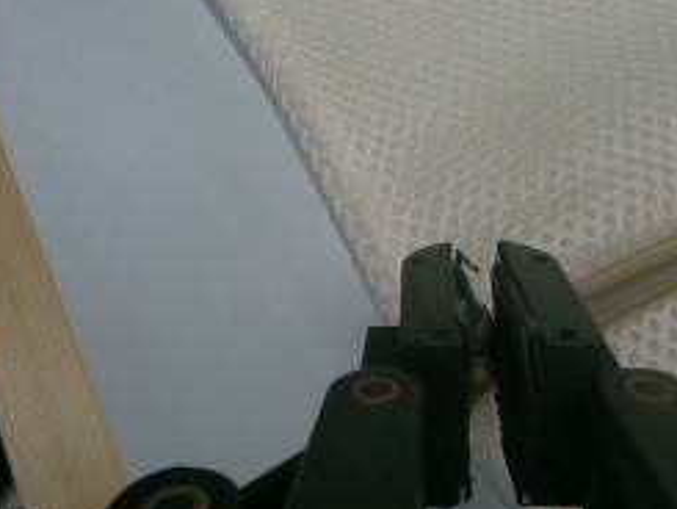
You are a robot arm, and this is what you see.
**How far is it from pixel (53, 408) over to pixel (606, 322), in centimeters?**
Around 13 centimetres.

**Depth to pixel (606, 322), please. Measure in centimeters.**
I'd say 10 centimetres.

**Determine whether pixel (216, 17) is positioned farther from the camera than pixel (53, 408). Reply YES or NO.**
YES

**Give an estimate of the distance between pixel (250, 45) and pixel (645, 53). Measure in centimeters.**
~10 centimetres

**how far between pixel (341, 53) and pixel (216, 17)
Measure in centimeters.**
Best guess: 4 centimetres.

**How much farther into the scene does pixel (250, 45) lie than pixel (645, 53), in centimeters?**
I'd say 2 centimetres.

